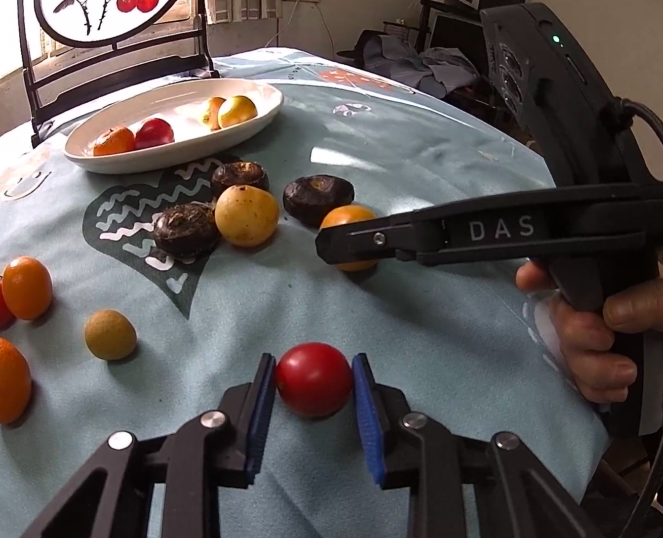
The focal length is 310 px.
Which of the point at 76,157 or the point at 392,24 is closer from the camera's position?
the point at 76,157

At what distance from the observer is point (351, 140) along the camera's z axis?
11.73 inches

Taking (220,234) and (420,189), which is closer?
(220,234)

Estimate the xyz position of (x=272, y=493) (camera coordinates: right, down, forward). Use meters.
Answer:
(-0.021, 0.085, 0.094)

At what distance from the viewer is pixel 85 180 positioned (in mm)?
224

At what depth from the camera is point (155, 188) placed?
221mm

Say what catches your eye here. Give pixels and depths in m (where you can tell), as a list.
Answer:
- white oval dish [257,113]
- tablecloth [414,316]: 0.161 m
- red tomato [314,386]: 0.108 m

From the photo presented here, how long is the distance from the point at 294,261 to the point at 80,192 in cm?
22.2

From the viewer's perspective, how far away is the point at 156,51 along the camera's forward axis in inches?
31.44

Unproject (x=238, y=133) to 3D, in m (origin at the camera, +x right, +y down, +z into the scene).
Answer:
(-0.077, -0.116, 0.240)

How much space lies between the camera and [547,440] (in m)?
0.103

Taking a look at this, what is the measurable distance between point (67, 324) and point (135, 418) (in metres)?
0.080

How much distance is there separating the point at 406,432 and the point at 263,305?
0.103 m

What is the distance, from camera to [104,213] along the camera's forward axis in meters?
0.197

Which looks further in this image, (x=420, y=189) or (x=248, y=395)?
(x=420, y=189)

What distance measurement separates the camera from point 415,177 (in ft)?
0.843

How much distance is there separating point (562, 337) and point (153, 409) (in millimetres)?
192

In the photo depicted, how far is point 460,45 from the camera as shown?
112.8 cm
